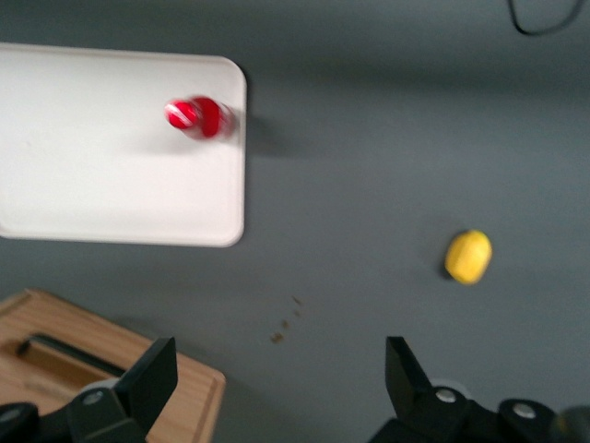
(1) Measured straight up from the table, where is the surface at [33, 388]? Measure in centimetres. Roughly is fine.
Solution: Around 16 centimetres.
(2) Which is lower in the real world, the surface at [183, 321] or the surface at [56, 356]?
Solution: The surface at [183, 321].
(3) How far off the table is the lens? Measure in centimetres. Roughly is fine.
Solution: Around 53 centimetres.
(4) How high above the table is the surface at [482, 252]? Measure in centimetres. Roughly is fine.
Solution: Around 4 centimetres.
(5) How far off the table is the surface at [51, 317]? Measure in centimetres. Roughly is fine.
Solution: Around 5 centimetres.
